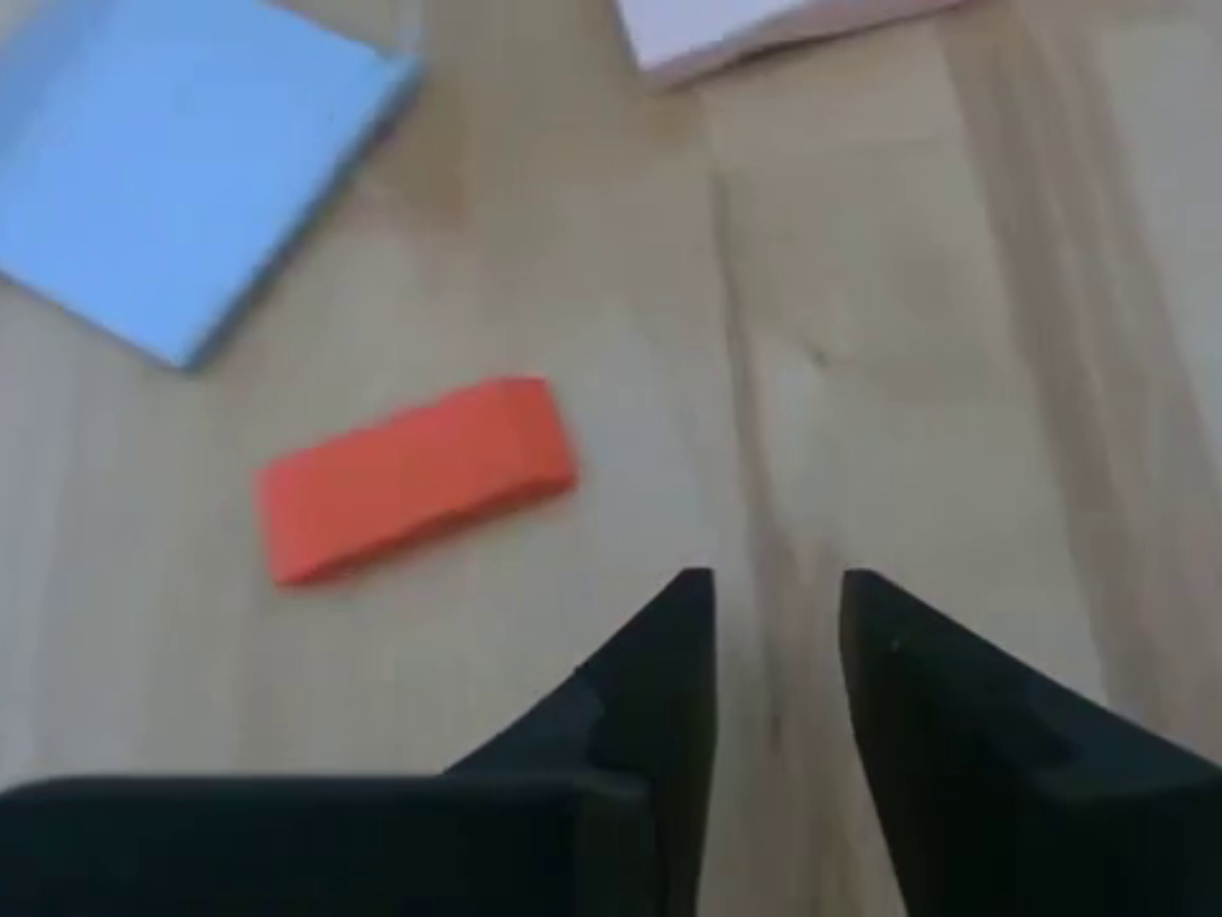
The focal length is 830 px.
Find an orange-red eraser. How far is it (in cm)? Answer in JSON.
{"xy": [436, 469], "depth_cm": 13.0}
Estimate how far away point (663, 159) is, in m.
0.15
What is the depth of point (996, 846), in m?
0.06
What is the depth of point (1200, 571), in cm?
11.8
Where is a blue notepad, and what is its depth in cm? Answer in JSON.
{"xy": [131, 154], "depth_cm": 16.3}
